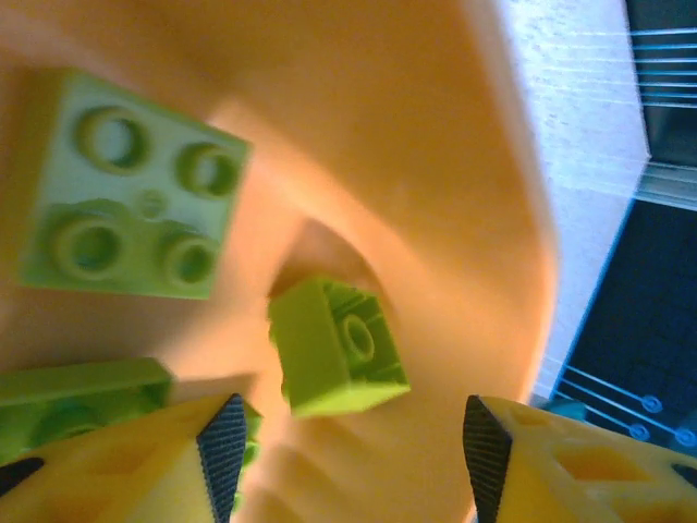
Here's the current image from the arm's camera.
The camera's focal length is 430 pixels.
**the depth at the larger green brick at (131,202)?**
71 millimeters

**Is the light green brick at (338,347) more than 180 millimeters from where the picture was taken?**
Nope

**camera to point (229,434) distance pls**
91 millimeters

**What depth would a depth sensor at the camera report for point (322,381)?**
108 millimeters

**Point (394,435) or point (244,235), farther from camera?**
Point (394,435)

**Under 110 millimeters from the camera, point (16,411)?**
Yep

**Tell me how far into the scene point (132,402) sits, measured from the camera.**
88 millimeters

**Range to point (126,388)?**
88 millimeters

